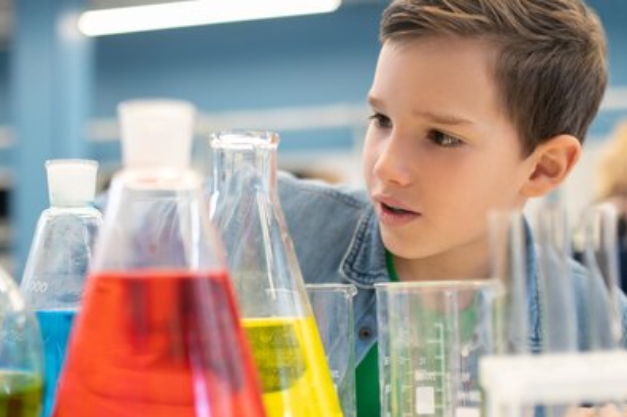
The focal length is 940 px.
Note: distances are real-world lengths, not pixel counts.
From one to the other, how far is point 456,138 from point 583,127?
0.85ft

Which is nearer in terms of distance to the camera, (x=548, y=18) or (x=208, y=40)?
(x=548, y=18)

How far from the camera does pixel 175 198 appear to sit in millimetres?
421

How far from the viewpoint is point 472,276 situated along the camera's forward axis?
1044mm

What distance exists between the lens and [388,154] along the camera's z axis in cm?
83

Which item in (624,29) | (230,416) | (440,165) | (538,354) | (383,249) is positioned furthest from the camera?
(624,29)

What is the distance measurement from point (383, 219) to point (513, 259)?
405 millimetres

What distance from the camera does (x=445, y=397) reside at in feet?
1.89

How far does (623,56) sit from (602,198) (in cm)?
329

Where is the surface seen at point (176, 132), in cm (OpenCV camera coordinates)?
(-6, -3, 39)

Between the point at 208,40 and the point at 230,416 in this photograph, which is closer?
the point at 230,416

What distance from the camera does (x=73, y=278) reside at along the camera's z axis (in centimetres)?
60

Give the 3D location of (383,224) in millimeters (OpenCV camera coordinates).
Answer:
(65, 15, 876)

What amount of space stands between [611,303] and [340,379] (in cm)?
23

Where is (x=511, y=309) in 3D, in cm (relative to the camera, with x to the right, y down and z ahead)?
(10, 5, 47)

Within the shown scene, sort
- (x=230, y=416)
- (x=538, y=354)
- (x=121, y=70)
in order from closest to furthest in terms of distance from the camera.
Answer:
(x=230, y=416) < (x=538, y=354) < (x=121, y=70)

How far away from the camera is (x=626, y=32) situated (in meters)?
6.18

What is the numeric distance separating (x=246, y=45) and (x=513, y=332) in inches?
263

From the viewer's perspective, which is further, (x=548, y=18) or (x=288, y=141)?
(x=288, y=141)

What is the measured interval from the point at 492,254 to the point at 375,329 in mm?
488

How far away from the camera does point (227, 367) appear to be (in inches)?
16.1

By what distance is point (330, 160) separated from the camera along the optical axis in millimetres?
5861

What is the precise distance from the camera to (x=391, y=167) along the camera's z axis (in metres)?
0.83
